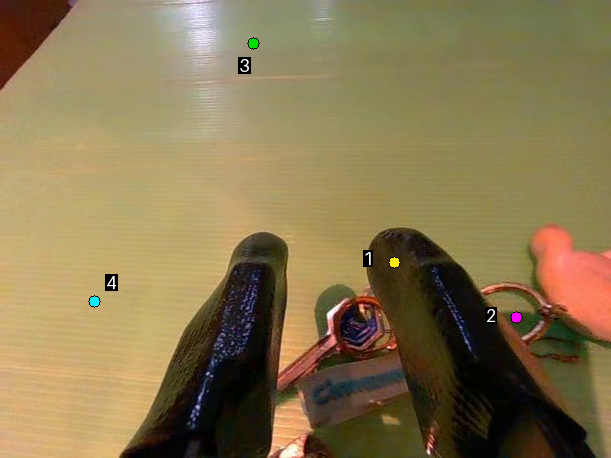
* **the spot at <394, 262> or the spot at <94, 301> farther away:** The spot at <94, 301>.
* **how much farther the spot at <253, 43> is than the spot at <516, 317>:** 116 millimetres.
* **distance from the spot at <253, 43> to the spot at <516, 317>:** 209 millimetres.
